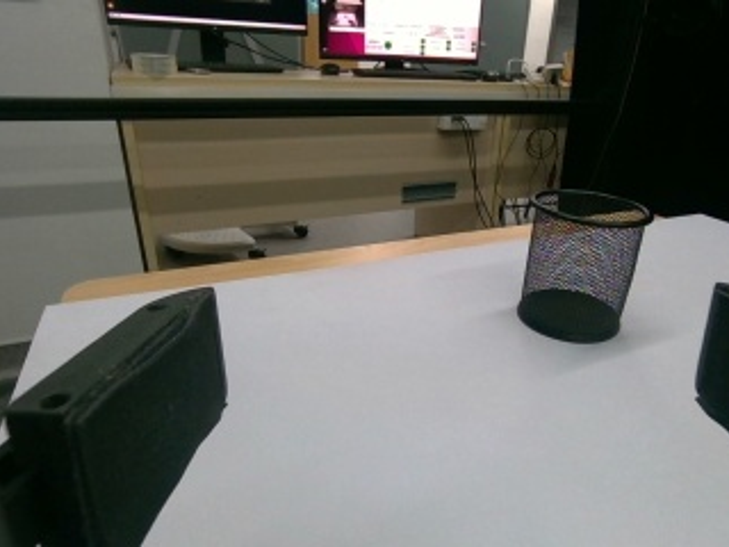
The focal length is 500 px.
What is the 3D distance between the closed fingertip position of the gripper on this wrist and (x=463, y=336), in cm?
27.4

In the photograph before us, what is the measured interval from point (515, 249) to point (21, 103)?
3.046ft

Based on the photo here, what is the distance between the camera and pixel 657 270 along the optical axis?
0.498 metres

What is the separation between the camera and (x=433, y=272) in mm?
487

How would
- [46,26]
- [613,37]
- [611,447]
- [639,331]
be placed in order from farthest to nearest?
1. [613,37]
2. [46,26]
3. [639,331]
4. [611,447]

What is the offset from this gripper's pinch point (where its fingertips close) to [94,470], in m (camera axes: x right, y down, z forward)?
(-0.051, 0.015, -0.052)

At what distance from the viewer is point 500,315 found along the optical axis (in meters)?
0.405

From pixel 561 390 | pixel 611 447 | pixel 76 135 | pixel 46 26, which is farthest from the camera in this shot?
pixel 76 135

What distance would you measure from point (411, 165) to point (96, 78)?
0.899 m

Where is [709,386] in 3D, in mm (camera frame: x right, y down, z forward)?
(63, 21, 85)

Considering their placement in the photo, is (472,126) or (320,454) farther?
(472,126)

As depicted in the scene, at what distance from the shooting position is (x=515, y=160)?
176.9 centimetres

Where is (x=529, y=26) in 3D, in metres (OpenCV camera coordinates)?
(1.654, -2.473, 4.789)

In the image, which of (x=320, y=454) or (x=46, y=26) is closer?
(x=320, y=454)

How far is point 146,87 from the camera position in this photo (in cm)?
124.3

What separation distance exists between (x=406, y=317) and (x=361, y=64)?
159.9 centimetres

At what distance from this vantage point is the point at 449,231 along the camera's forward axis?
2.038m

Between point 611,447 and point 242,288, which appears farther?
point 242,288

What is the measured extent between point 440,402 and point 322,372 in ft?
0.268

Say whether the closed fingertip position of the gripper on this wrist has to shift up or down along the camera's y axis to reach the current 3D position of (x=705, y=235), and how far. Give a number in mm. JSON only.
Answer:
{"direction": "up", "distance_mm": 56}

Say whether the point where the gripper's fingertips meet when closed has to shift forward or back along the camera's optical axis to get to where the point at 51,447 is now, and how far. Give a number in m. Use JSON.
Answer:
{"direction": "back", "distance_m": 0.055}

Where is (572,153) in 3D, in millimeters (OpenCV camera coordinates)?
(667, -383, 1523)

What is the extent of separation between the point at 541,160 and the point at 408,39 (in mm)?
656

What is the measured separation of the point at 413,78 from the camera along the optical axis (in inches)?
65.75

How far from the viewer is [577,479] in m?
0.243

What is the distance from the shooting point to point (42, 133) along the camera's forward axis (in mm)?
1233

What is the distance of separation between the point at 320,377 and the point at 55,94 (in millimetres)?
1226
